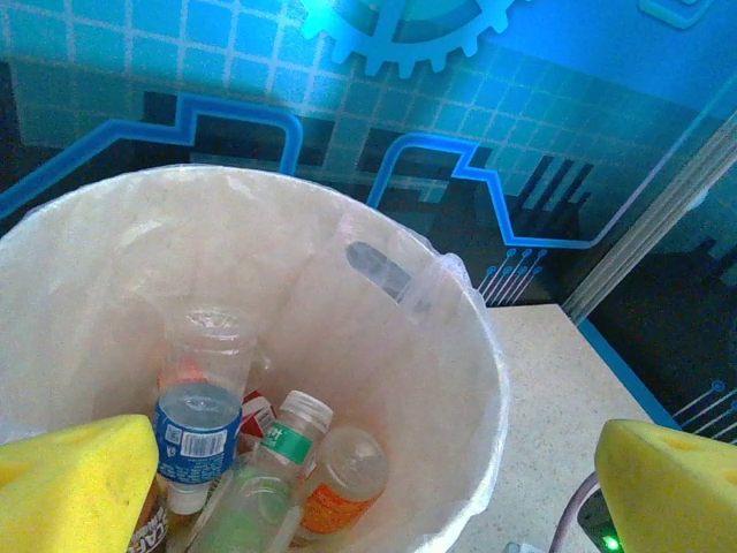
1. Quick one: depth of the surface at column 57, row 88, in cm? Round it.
34 cm.
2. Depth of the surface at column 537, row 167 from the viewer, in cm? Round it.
61 cm.
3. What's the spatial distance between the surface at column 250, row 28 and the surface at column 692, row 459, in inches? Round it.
16 in.
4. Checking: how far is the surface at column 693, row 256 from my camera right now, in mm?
738 mm.
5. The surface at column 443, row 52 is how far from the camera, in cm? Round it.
44 cm.
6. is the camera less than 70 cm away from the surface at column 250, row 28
Yes.
